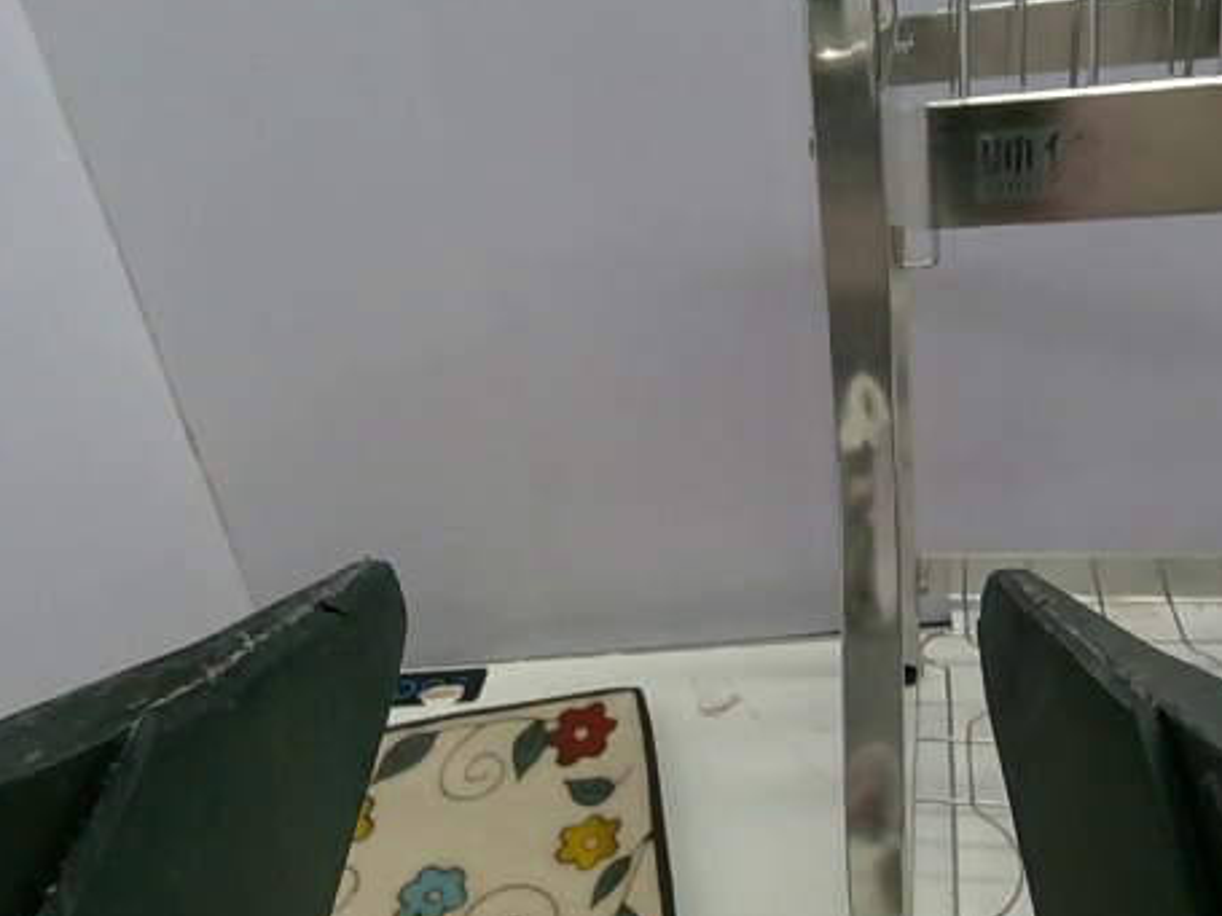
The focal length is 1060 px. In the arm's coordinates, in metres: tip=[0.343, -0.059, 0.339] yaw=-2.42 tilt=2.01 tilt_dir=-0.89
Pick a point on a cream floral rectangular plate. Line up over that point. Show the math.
Cream floral rectangular plate: pixel (503, 906)
Going straight down, the gripper lands: below the picture
Offset right in the picture ≈ -0.134 m
Offset up in the picture ≈ 0.237 m
Picture right, in the arm's axes = (cos(yaw), sin(yaw)) = (cos(-2.42), sin(-2.42)) = (-0.751, -0.661)
Picture up, in the arm's axes = (-sin(yaw), cos(yaw)) = (0.661, -0.751)
Move = offset right · picture right + offset up · picture up = -0.134 · (-0.751, -0.661) + 0.237 · (0.661, -0.751) = (0.257, -0.089) m
Target = tip + move = (0.343, -0.059) + (0.257, -0.089) = (0.600, -0.148) m
Length of the move = √(0.257² + (-0.089)²) = 0.272 m
Lined up already (within 0.02 m)? 0.272 ≥ 0.02, so no
